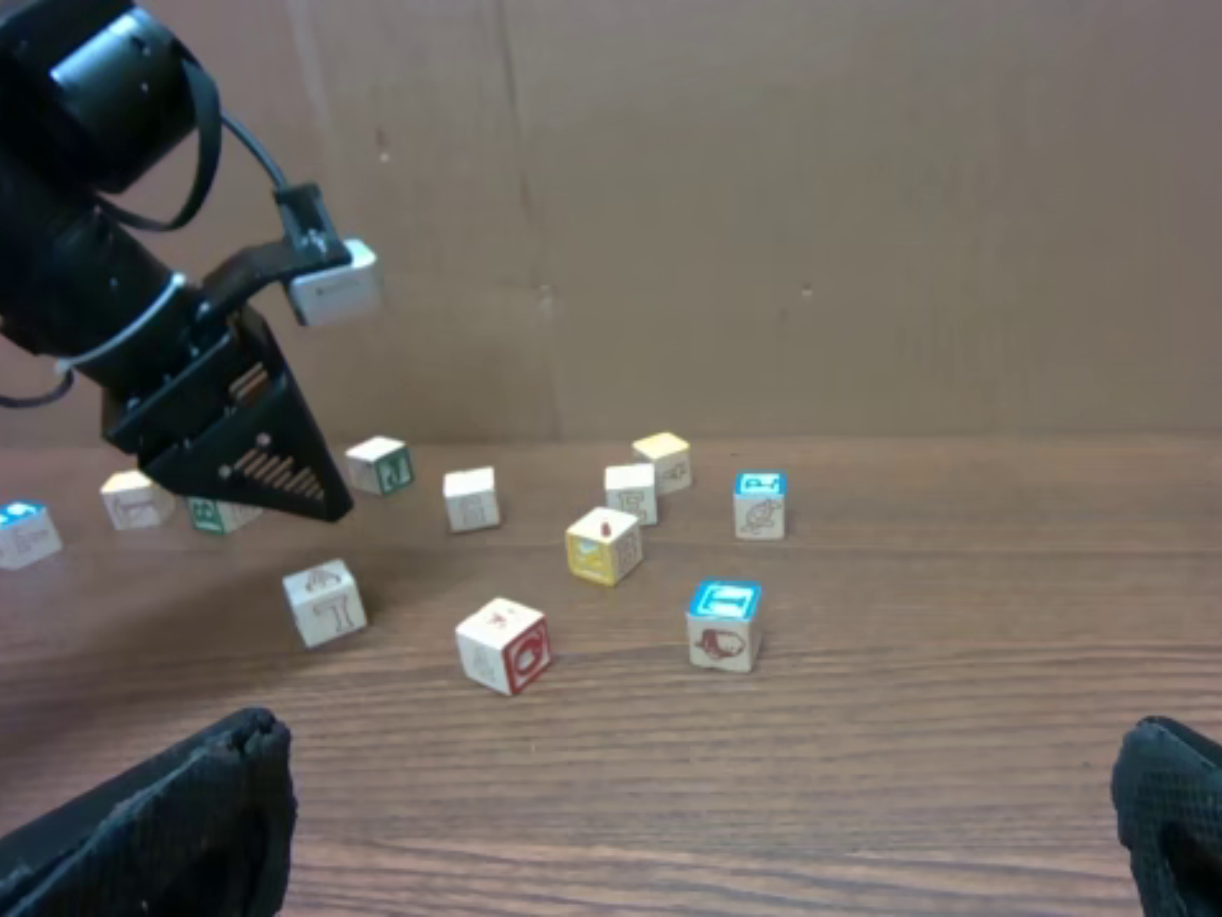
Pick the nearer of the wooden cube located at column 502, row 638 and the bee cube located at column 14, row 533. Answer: wooden cube
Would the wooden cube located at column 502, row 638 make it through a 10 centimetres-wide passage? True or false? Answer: true
